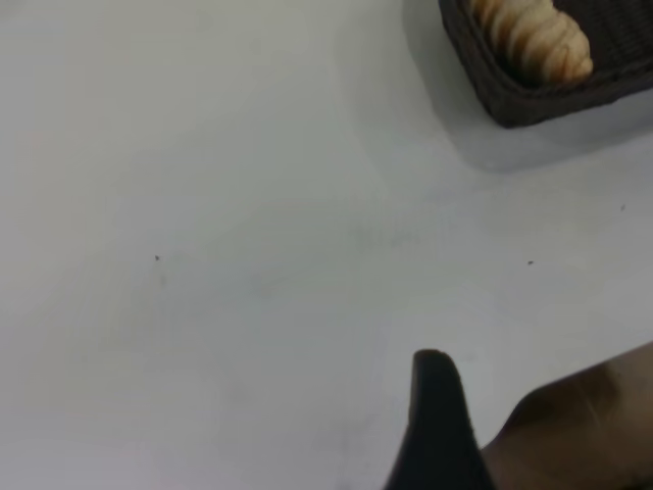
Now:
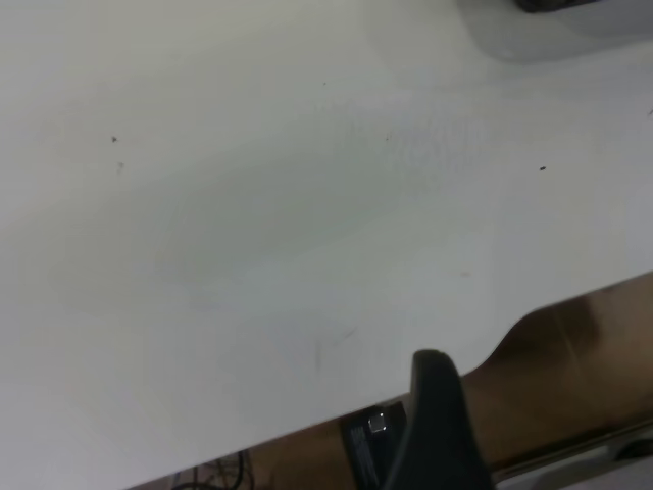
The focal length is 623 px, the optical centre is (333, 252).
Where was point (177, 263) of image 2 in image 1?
[214, 364]
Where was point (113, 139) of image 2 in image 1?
[156, 258]
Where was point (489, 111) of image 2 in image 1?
[479, 215]
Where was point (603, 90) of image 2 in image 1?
[578, 191]
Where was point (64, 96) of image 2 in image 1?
[112, 222]
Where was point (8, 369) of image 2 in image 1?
[69, 468]
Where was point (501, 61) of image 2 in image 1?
[486, 171]
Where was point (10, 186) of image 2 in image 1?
[68, 303]
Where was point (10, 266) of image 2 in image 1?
[69, 375]
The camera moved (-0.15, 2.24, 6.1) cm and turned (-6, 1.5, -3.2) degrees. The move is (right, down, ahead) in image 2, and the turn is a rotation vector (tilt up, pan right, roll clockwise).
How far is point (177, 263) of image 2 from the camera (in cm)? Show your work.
Same point in image 1: (214, 364)
Lens distortion: small
Without the rotation = (214, 364) rotated by (6, -1.5, 3.2) degrees = (194, 291)
Disparity in y = 291 - 263 = 28 px
Pixels from centre = 291 - 252 = 39 px
Depth = (focal length * move down - pixels from centre * move ahead) / disparity = (623 * 2.24 - 39 * 6.1) / 28 = (1395.52 - 237.9) / 28 = 1157.62 / 28 = 41.3 cm
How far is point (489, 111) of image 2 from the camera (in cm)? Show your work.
Same point in image 1: (479, 215)
Lens distortion: small
Without the rotation = (479, 215) rotated by (6, -1.5, 3.2) degrees = (467, 157)
Disparity in y = 157 - 111 = 46 px
Pixels from centre = 157 - 252 = -95 px
Depth = (focal length * move down - pixels from centre * move ahead) / disparity = (623 * 2.24 - (-95) * 6.1) / 46 = (1395.52 - (-579.5)) / 46 = 1975.02 / 46 = 42.9 cm
